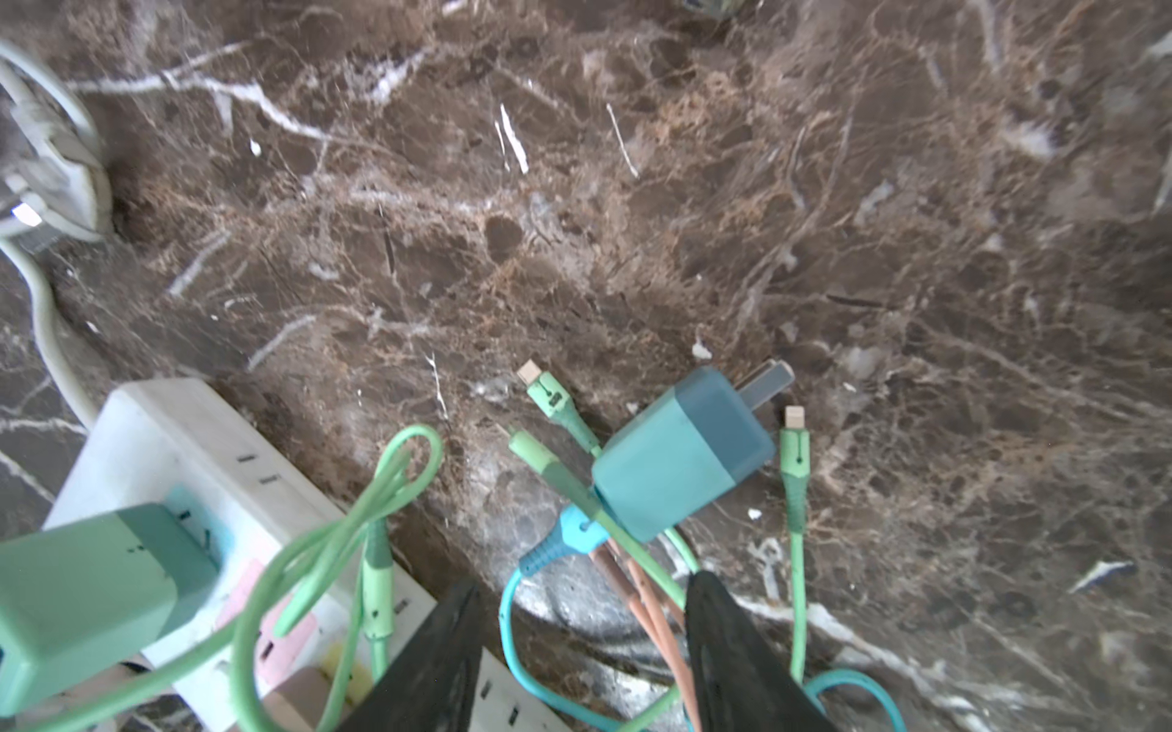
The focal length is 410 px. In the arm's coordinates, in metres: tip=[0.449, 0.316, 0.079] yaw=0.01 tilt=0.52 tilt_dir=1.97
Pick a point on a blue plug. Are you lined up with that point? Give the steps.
Blue plug: at (575, 535)
Spot straight below the gripper: (602, 544)
Gap right in the picture ≈ -0.008 m
Gap up in the picture ≈ 0.002 m
Picture right, in the arm's axes = (cos(yaw), sin(yaw)) = (cos(0.01), sin(0.01)) = (1.000, 0.010)
Picture up, in the arm's axes = (-sin(yaw), cos(yaw)) = (-0.010, 1.000)
Move = gap right * picture right + gap up * picture up = -0.008 * (1.000, 0.010) + 0.002 * (-0.010, 1.000) = (-0.008, 0.002) m
Target = tip + move = (0.449, 0.316) + (-0.008, 0.002) = (0.441, 0.318) m
Length of the move = sqrt((-0.008)^2 + 0.002^2) = 0.008 m
Lined up (within 0.02 m)? 0.008 < 0.02, so yes
